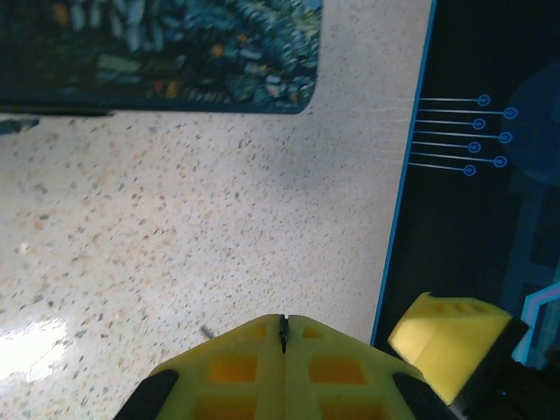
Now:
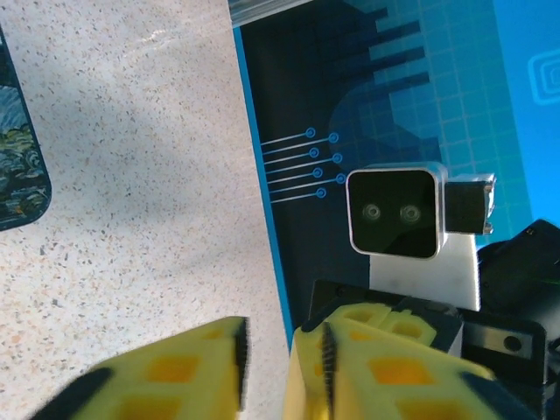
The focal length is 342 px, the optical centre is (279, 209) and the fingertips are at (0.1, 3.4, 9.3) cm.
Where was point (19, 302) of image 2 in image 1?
[216, 185]
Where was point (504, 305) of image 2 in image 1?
out of view
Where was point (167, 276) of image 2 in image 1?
[315, 204]
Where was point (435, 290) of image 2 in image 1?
out of view
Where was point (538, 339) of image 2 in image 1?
out of view
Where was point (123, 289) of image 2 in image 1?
[283, 203]
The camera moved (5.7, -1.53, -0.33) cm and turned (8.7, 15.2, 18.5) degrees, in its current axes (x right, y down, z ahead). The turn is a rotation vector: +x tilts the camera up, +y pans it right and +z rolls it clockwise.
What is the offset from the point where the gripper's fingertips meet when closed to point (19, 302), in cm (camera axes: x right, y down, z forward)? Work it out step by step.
Match in image 1: (216, 185)
Lens distortion: small
With the camera's turn undone = (216, 185) rotated by (-8.7, -15.2, -18.5) degrees = (120, 276)
Disparity in x = 120 - 19 = 101 px
Pixels from centre = 120 - 279 = -159 px
Depth = (focal length · move right - pixels from centre · move ahead) / disparity = (342 · 5.7 - (-159) · (-0.33)) / 101 = (1949.4 - 52.47) / 101 = 1896.93 / 101 = 18.8 cm
Right of the camera ≈ -14.5 cm
Down from the camera ≈ 5.2 cm
Offset = (right, down, depth) - fingertips = (-14.5, 5.2, 18.8) - (0.1, 3.4, 9.3) = (-14.6, 1.8, 9.5) cm
Between the fingers? no
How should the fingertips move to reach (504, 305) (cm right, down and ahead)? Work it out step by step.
Match in image 1: out of view, so can't triangulate
Estimated depth ≈ 18.9 cm
Right of the camera ≈ 12.6 cm
Down from the camera ≈ 5.4 cm
Offset = (right, down, depth) - fingertips = (12.6, 5.4, 18.9) - (0.1, 3.4, 9.3) = (12.5, 2.0, 9.6) cm
Between the fingers? no
